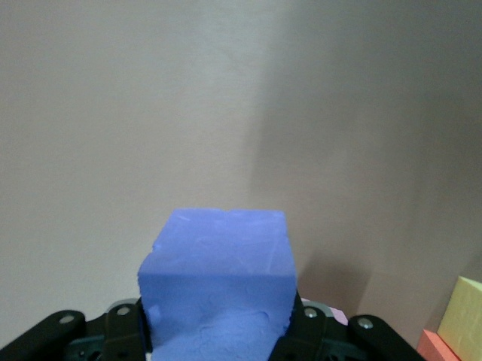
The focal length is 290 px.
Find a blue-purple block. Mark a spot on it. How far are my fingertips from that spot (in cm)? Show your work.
Where the fingertips would meet: pixel (225, 293), depth ~ 16.4 cm
Blue-purple block: pixel (218, 274), depth ~ 10.4 cm
Forward = object depth - fingertip depth = 10.4 - 16.4 = -6.0 cm
Right of the fingertips ~ 0.2 cm
Down from the fingertips ~ -3.0 cm
Distance = sqrt(forward**2 + right**2 + down**2) = sqrt((-6.0)**2 + 0.2**2 + (-3.0)**2) = 6.7 cm
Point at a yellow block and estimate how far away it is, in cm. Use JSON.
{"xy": [461, 326], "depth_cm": 25.2}
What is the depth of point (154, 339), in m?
0.12
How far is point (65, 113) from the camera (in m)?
0.28
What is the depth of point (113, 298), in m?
0.30
